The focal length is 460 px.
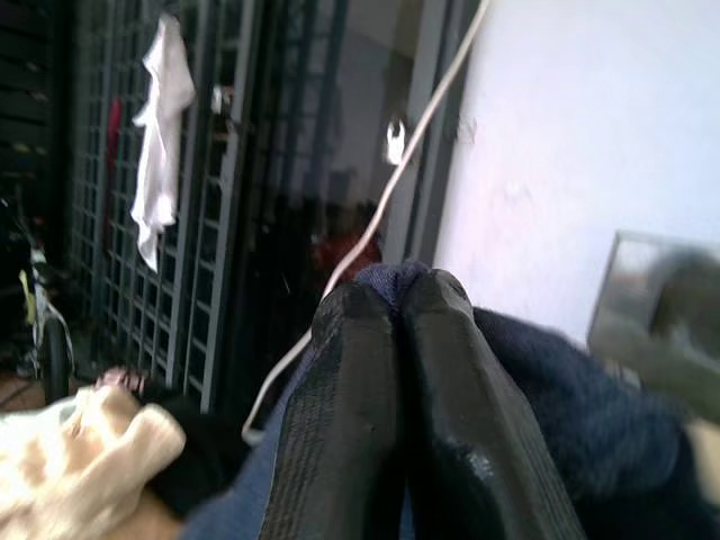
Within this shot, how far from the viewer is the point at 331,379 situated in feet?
0.202

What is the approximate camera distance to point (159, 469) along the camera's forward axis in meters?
0.448

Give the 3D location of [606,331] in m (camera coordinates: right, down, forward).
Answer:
(0.285, 0.078, 0.526)

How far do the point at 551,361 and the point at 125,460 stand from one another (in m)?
0.444

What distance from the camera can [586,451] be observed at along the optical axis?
80 millimetres

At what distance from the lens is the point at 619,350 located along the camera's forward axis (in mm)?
512

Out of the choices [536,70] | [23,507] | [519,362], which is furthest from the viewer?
[536,70]

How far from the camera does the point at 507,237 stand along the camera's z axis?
0.810 metres

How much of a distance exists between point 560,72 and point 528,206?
0.226 meters

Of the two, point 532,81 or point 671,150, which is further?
point 532,81

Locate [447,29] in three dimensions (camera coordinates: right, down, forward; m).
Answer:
(0.174, -0.469, 0.910)

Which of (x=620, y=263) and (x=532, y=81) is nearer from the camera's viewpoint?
(x=620, y=263)

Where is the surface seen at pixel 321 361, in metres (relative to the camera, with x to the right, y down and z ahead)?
(-0.006, 0.014, 0.066)

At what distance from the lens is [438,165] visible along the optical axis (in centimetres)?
93.8

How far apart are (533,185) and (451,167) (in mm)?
178

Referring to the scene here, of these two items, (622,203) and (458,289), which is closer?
(458,289)

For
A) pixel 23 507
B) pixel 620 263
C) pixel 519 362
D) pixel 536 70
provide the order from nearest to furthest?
pixel 519 362, pixel 23 507, pixel 620 263, pixel 536 70

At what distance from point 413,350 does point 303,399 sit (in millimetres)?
19

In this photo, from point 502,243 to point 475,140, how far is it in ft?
0.682

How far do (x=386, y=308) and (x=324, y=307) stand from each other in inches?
0.48

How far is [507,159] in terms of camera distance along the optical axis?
82.2cm

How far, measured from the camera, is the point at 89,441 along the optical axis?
440mm

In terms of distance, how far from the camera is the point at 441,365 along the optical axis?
0.211ft
